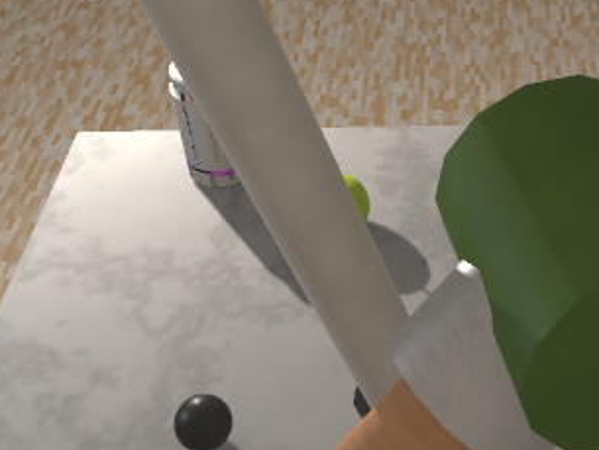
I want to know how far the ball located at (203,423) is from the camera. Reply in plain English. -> It's about 33.0 inches away.
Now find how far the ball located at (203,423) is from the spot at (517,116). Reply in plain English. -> That's roughly 20.2 inches.
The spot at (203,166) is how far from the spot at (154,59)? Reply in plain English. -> It comes to 72.4 inches.
